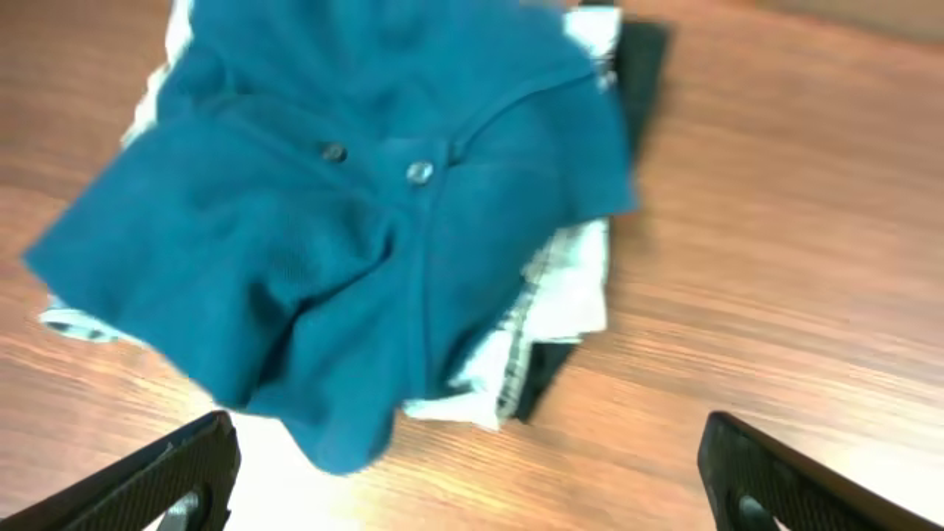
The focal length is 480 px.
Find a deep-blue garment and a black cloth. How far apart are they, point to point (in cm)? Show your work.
Deep-blue garment: at (339, 221), depth ≈ 20.9 cm
Black cloth: at (640, 59), depth ≈ 28.0 cm
Difference in the image plane ≈ 18.7 cm
Depth difference = 28.0 - 20.9 = 7.1 cm
Total distance = √(difference in the image plane² + depth difference²) = √(18.7² + 7.1²) = 20.0 cm
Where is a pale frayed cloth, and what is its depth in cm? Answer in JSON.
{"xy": [568, 288], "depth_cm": 24.7}
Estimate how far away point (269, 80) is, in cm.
23.7
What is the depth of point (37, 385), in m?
0.306
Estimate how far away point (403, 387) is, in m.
0.203
